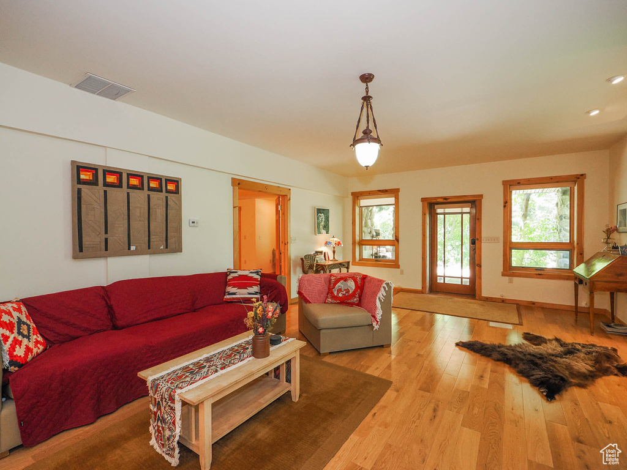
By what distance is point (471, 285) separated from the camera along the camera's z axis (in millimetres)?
6254

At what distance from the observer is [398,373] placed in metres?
2.96

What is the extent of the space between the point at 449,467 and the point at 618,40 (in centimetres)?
301

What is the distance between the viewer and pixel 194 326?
289 centimetres

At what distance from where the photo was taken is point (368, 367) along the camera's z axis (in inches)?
121

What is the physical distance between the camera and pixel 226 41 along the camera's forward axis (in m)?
2.13

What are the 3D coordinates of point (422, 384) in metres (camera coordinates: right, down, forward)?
(0.99, 1.35, 2.75)

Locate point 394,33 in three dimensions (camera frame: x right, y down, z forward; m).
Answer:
(0.54, -1.35, 2.04)

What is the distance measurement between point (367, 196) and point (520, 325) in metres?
4.06

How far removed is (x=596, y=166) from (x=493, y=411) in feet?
15.9

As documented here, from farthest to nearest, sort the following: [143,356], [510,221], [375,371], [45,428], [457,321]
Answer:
[510,221] > [457,321] > [375,371] > [143,356] > [45,428]

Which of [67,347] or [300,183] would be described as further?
[300,183]

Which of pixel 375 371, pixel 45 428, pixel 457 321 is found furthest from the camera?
pixel 457 321

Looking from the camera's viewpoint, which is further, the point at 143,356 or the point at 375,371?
the point at 375,371

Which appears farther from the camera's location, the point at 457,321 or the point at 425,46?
the point at 457,321

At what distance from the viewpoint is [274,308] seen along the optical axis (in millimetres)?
2291

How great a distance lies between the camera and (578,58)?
2320 mm

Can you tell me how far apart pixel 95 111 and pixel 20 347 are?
2188 mm

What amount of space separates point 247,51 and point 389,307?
2.91 meters

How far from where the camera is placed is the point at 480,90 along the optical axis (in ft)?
9.44

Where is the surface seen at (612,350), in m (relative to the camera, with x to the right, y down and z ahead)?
(3.32, 1.29, 3.37)

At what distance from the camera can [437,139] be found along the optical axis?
4375 millimetres

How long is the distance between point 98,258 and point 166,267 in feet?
2.45
